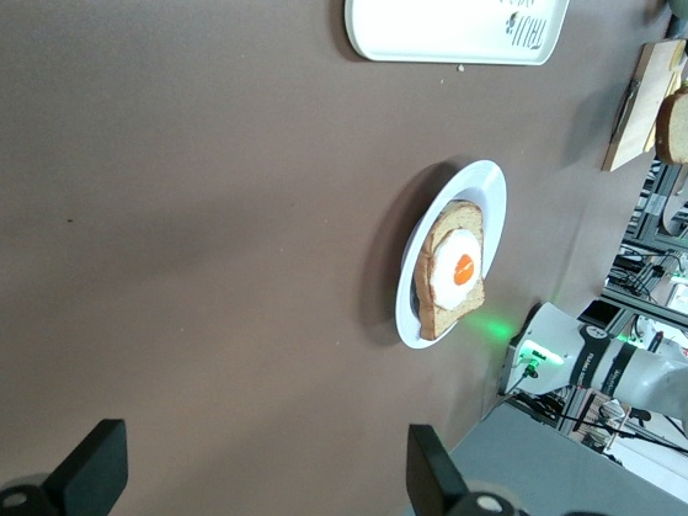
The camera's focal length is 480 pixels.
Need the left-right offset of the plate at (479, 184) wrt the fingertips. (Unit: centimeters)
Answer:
Something like 20.5cm right.
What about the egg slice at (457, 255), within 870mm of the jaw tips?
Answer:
Yes
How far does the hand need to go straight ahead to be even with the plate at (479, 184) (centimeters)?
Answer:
36.2cm ahead.
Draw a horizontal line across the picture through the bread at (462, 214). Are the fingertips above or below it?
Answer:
In the picture, the fingertips are below the bread at (462, 214).
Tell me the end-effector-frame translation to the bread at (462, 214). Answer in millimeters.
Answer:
In the end effector's own frame, reaching the bread at (462, 214) takes a move of 188mm right, 91mm up and 363mm forward.
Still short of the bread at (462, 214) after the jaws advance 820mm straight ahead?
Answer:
No
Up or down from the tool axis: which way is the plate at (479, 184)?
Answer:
In gripper coordinates, pointing straight at the plate at (479, 184) requires the gripper to move up.
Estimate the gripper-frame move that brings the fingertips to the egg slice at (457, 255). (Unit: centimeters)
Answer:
It's 18.1cm right, 4.7cm up and 35.5cm forward in the gripper's frame.
